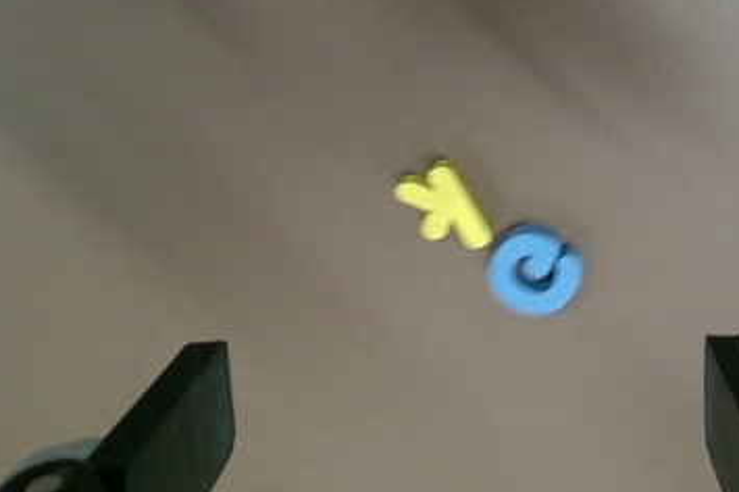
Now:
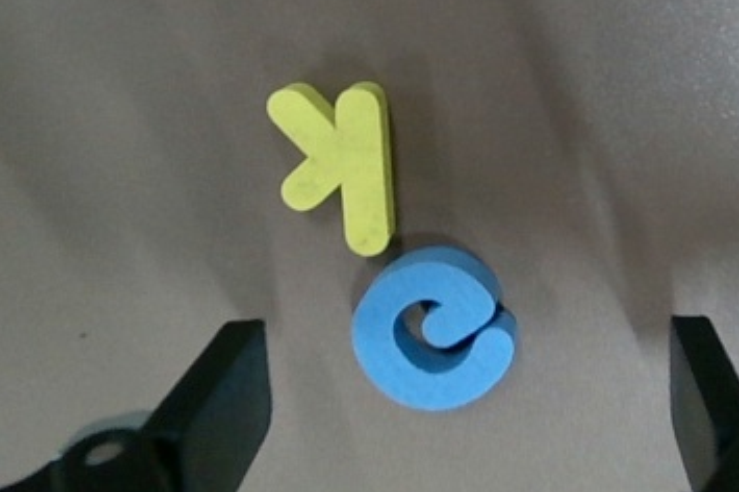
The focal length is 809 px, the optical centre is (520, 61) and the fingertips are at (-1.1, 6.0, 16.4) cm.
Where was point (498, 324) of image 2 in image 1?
[566, 257]
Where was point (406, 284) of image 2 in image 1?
[507, 252]
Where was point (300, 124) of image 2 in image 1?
[417, 195]
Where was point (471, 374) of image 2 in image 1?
[561, 288]
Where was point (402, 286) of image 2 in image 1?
[505, 254]
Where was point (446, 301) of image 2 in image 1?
[535, 253]
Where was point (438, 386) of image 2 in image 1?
[544, 300]
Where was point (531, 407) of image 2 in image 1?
[605, 293]
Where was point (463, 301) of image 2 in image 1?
[540, 250]
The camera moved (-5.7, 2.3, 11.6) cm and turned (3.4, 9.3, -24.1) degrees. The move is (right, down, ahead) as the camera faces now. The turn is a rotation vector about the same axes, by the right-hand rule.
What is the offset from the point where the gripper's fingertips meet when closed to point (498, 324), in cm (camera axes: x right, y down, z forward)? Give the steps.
In image 1: (566, 257)
Lens distortion: small
Without the rotation = (566, 257) rotated by (-3.4, -9.3, 24.1) degrees = (341, 284)
Disparity in x = 341 - 498 = -157 px
Pixels from centre = 341 - 520 = -179 px
Depth = (focal length * move right - pixels from centre * move ahead) / disparity = (809 * (-5.7) - (-179) * 11.6) / (-157) = (-4611.3 - (-2076.4)) / (-157) = -2534.9 / (-157) = 16.1 cm
Right of the camera = (x - centre x) * depth / focal length = (498 - 520) * 16.1 / 809 = -0.4 cm
Down from the camera = (y - centre y) * depth / focal length = (324 - 61) * 16.1 / 809 = 5.2 cm
Offset = (right, down, depth) - fingertips = (-0.4, 5.2, 16.1) - (-1.1, 6.0, 16.4) = (0.7, -0.8, -0.3) cm
Would closing now pinch that exact spot? yes
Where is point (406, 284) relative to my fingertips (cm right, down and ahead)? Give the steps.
In image 1: (507, 252)
Lens distortion: small
Without the rotation = (507, 252) rotated by (-3.4, -9.3, 24.1) degrees = (286, 256)
Disparity in x = 286 - 406 = -120 px
Pixels from centre = 286 - 520 = -234 px
Depth = (focal length * move right - pixels from centre * move ahead) / disparity = (809 * (-5.7) - (-234) * 11.6) / (-120) = (-4611.3 - (-2714.4)) / (-120) = -1896.9 / (-120) = 15.8 cm
Right of the camera = (x - centre x) * depth / focal length = (406 - 520) * 15.8 / 809 = -2.2 cm
Down from the camera = (y - centre y) * depth / focal length = (284 - 61) * 15.8 / 809 = 4.4 cm
Offset = (right, down, depth) - fingertips = (-2.2, 4.4, 15.8) - (-1.1, 6.0, 16.4) = (-1.1, -1.6, -0.6) cm
Would closing now pinch that exact spot? maybe
